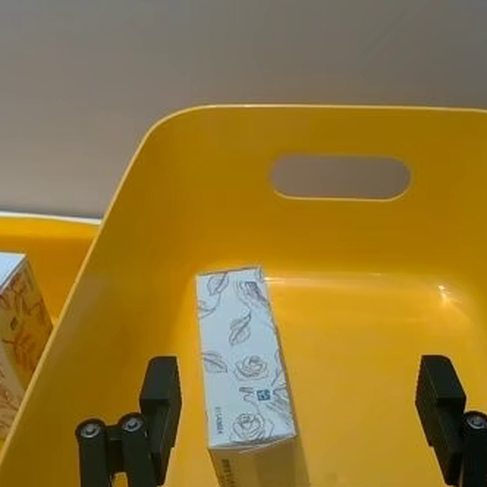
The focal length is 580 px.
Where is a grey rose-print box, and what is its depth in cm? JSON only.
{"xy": [248, 402], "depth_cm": 23.3}
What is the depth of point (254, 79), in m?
0.337
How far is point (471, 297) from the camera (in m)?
0.353
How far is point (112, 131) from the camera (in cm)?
37.9
